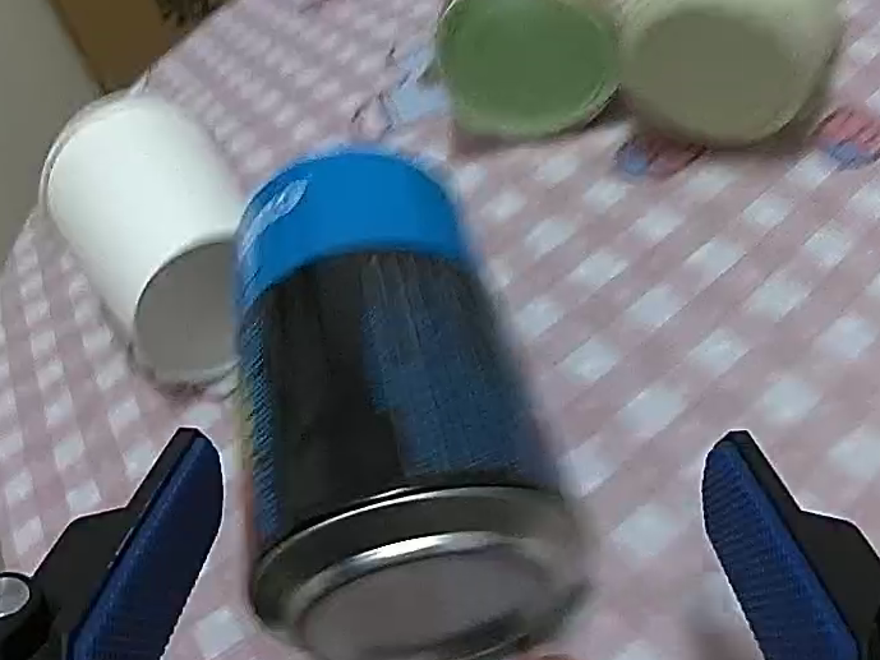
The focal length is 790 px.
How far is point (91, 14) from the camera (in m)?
1.11
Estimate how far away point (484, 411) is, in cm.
13.6
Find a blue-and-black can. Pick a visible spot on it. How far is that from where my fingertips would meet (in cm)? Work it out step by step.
Where the fingertips would meet: pixel (461, 455), depth ≈ 12.9 cm
Blue-and-black can: pixel (418, 534), depth ≈ 11.7 cm
Forward = object depth - fingertip depth = 11.7 - 12.9 = -1.2 cm
Right of the fingertips ≈ -0.7 cm
Down from the fingertips ≈ 1.0 cm
Straight-line distance = sqrt(forward^2 + right^2 + down^2) = sqrt((-1.2)^2 + (-0.7)^2 + 1.0^2) = 1.7 cm
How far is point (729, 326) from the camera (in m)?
0.20
